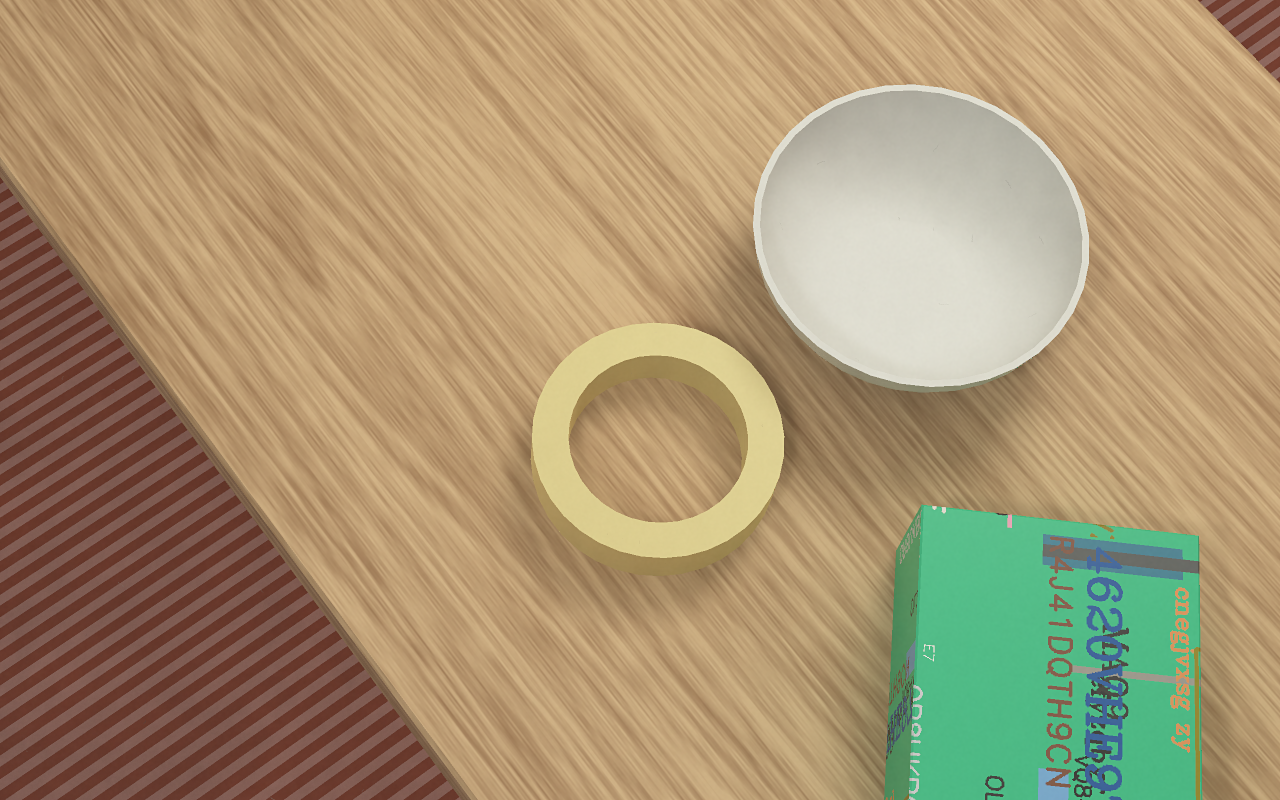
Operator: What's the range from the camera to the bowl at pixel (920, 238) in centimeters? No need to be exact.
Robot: 95
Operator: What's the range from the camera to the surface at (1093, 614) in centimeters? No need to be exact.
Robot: 83
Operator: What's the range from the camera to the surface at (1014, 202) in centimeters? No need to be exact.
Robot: 94
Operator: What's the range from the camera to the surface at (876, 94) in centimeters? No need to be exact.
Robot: 93
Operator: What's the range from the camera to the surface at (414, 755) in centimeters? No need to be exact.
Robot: 146
